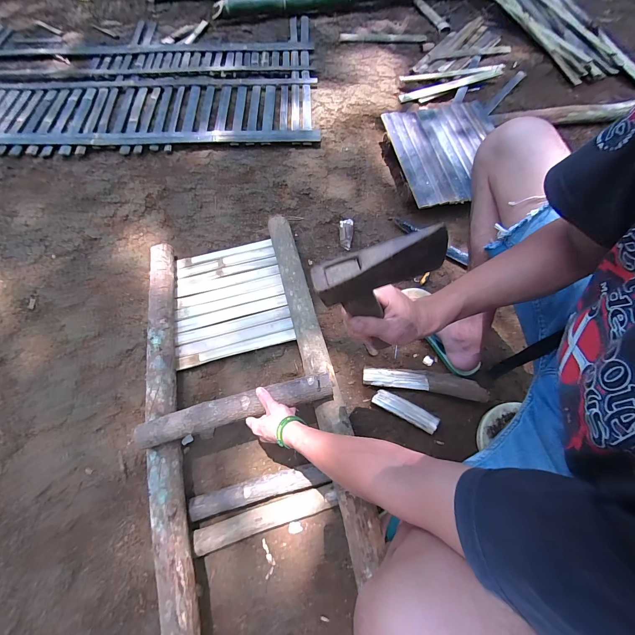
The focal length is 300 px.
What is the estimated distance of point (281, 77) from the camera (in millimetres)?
1214

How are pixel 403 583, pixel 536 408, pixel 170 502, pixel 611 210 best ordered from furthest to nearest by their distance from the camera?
pixel 170 502 → pixel 536 408 → pixel 611 210 → pixel 403 583

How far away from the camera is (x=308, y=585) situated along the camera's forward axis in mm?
588

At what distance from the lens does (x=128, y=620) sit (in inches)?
22.56

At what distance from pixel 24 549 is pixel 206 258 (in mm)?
759

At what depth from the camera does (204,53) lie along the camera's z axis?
127.5 cm

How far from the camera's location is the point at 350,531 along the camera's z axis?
1.783 feet

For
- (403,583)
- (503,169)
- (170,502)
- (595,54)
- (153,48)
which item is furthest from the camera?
(153,48)

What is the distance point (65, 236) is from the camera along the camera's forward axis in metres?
0.92

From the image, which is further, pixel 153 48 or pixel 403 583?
pixel 153 48

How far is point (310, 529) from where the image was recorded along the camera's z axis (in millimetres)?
633

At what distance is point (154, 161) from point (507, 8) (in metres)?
1.68

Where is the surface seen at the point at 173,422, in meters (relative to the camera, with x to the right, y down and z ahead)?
(-0.281, 0.204, 0.584)

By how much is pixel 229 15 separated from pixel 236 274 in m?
1.39

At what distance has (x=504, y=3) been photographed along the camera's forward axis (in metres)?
1.35

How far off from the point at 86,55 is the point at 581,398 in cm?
204.9

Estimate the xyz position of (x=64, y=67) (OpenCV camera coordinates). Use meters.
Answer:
(-1.080, -1.067, 1.282)

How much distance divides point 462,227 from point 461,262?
12.9 cm

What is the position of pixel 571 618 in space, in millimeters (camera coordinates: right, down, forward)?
(147, 175, 174)

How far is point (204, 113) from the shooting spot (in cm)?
115.2

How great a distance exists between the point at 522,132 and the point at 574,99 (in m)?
1.10

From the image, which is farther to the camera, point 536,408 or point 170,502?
point 170,502

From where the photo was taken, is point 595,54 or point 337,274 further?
point 595,54
